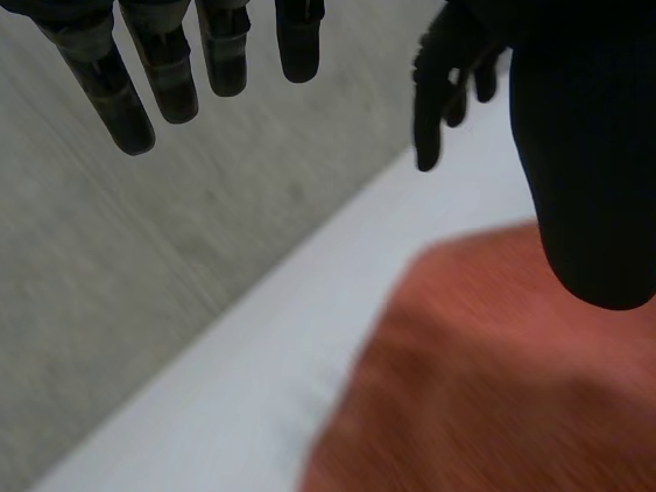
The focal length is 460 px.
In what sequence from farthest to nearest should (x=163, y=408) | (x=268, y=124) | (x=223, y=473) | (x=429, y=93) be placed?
1. (x=268, y=124)
2. (x=163, y=408)
3. (x=223, y=473)
4. (x=429, y=93)

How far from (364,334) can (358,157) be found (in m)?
0.46

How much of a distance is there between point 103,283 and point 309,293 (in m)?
0.29

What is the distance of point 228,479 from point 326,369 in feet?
0.35

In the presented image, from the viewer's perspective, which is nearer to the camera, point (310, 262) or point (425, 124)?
point (425, 124)

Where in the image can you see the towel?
[500, 398]

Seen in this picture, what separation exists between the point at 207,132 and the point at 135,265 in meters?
0.22

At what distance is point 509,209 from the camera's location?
1.293ft

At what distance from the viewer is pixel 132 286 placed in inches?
24.23

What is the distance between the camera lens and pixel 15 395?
552 mm

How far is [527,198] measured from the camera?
39.1 centimetres

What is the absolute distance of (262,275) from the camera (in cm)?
70.0

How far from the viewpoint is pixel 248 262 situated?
0.69m

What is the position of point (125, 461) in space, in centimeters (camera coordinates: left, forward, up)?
(20.5, 45.1, -21.8)

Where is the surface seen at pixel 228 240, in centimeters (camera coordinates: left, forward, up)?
(14.8, 67.7, 0.8)

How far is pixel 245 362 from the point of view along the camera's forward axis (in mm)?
472

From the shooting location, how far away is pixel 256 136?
2.283 ft

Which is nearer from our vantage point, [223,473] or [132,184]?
[223,473]
